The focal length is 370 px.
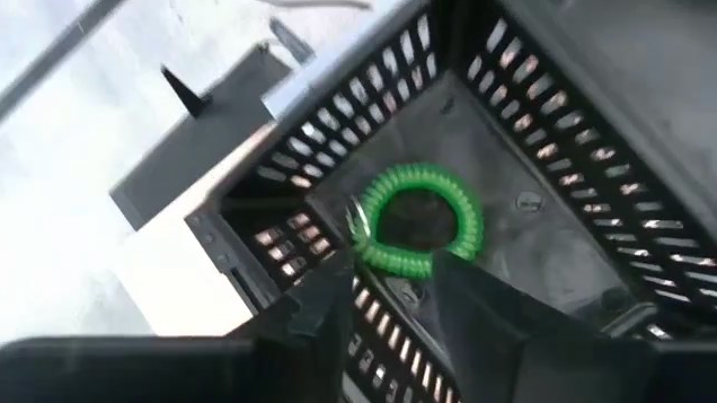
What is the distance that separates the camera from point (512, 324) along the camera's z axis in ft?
0.204

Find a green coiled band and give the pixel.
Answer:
[417, 221]

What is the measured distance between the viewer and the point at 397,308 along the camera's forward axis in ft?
0.528

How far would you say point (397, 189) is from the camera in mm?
149

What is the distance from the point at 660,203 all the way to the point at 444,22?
8.6 centimetres

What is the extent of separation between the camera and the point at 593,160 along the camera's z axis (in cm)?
11.8

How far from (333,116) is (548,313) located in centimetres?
8.8

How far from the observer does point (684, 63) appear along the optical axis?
13.9 cm

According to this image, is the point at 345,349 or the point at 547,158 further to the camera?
the point at 547,158

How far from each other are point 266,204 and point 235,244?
2.6 cm

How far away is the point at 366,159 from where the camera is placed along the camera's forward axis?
162 mm

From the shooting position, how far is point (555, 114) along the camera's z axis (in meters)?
0.118

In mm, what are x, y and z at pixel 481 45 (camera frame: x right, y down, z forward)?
(42, -53, 123)

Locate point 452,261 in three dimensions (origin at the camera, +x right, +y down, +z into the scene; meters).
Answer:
(0.024, 0.015, 0.094)

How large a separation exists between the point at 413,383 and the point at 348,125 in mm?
101

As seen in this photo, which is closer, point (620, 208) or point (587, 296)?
point (620, 208)

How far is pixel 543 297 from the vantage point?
15.3 cm

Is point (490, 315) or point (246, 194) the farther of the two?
point (246, 194)
